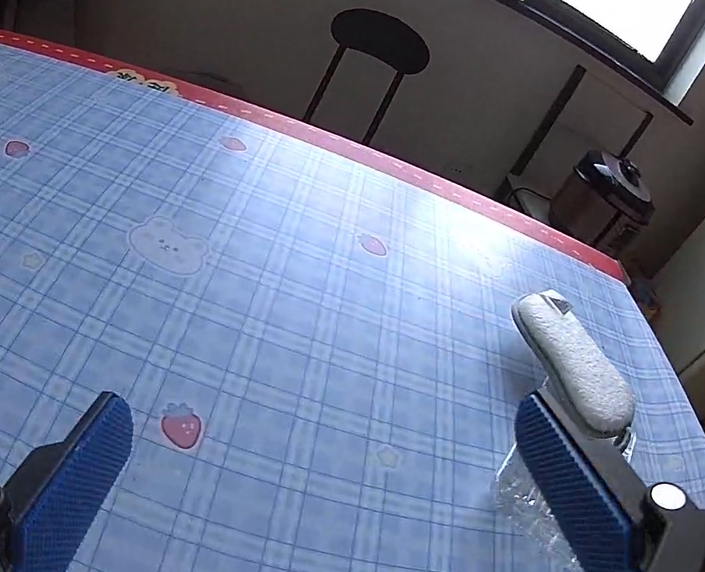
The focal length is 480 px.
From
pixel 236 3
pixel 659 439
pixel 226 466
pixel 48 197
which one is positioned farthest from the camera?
pixel 236 3

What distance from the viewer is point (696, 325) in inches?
56.44

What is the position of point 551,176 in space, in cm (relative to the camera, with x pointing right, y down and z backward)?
(68.9, -36.8, -152.7)

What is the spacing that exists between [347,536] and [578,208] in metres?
1.223

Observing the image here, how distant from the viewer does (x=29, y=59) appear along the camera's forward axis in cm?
45.4

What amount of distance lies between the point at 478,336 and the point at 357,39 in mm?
882

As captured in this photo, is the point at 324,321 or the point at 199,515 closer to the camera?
the point at 199,515

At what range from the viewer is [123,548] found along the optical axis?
206 mm

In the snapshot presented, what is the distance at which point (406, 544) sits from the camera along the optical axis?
0.270 metres

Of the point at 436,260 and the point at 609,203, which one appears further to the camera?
the point at 609,203

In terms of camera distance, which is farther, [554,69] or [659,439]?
[554,69]

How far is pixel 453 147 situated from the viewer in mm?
1451

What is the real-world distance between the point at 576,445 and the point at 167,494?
229mm

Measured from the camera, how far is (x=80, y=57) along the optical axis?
49.7 centimetres

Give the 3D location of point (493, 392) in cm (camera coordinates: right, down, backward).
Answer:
(11.9, 8.9, -38.5)

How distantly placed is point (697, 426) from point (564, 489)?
503mm

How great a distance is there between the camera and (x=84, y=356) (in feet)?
0.884

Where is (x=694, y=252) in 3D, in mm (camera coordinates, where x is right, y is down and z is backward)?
(1317, -111, -1503)

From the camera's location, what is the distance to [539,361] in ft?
1.424

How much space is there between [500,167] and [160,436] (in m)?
1.467

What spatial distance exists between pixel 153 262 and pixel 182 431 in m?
0.138

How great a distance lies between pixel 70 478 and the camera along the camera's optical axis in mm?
74

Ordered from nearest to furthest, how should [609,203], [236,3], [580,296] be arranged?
[580,296] → [236,3] → [609,203]
